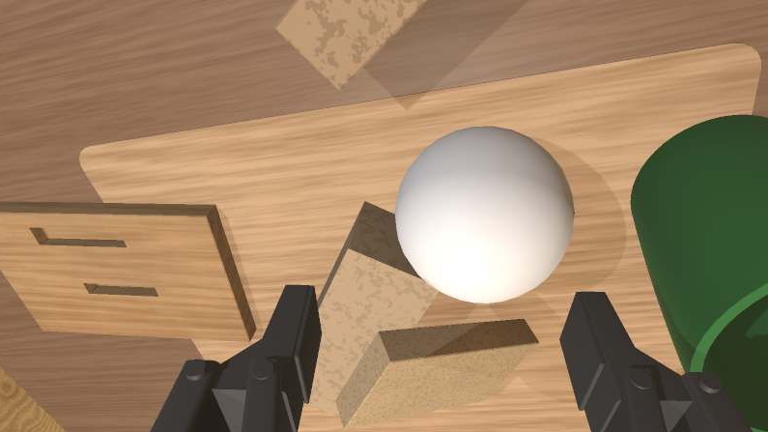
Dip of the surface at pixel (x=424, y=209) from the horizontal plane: 50°
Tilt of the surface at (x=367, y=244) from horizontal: 90°
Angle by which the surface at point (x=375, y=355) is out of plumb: 31°
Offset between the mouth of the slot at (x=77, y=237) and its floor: 0.6 cm
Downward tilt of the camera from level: 55°
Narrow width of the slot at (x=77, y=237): 1.1 cm
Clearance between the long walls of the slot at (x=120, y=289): 0.8 cm
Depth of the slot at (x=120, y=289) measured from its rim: 0.7 cm
